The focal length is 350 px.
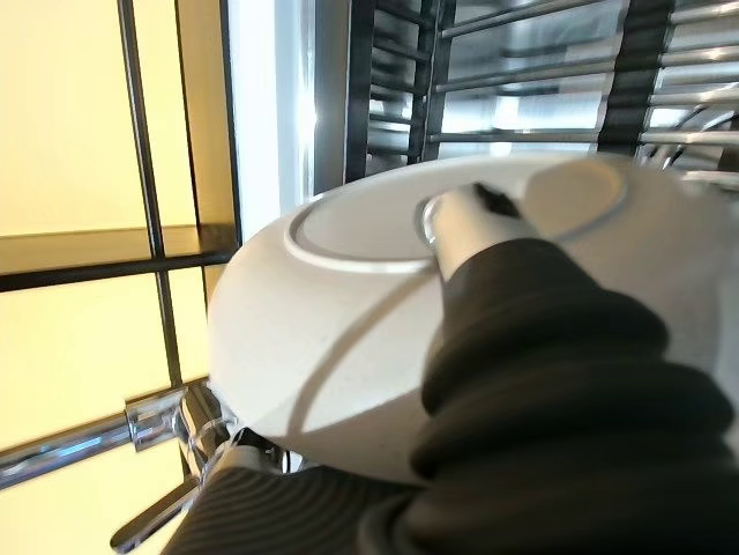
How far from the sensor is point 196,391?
28.0 centimetres

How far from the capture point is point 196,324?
348 mm

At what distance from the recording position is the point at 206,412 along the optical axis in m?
0.27

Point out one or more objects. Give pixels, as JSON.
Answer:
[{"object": "white plate", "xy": [335, 346]}]

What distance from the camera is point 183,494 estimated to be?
227 mm
